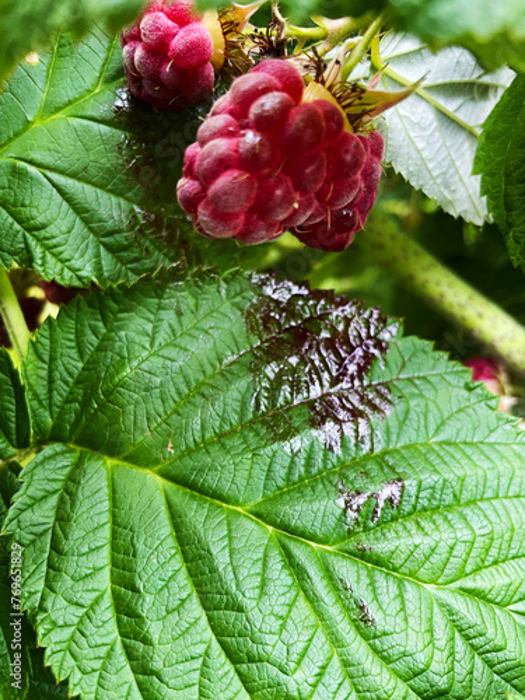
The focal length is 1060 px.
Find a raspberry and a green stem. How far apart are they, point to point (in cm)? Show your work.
Raspberry: at (279, 165), depth: about 11.7 cm
Green stem: at (324, 31), depth: about 12.1 cm
Gap across the image: about 1.7 cm
Depth gap = 12.1 - 11.7 = 0.4 cm
Total distance = sqrt(gap across the image^2 + depth gap^2) = sqrt(1.7^2 + 0.4^2) = 1.7 cm
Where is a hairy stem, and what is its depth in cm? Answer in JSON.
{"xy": [361, 46], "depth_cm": 11.6}
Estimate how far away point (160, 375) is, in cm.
14.2
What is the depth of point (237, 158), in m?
0.116
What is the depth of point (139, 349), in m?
0.142
